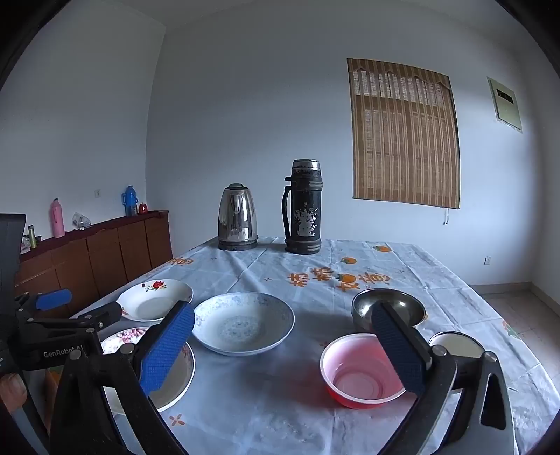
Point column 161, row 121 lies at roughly 216.8 centimetres from the camera.
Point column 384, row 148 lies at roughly 174.0 centimetres from the camera.
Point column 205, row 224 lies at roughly 232.9 centimetres from the camera.
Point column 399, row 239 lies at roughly 186.7 centimetres from the camera.
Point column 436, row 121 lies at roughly 149.5 centimetres from the camera.
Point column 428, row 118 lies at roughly 151.6 centimetres from the camera.
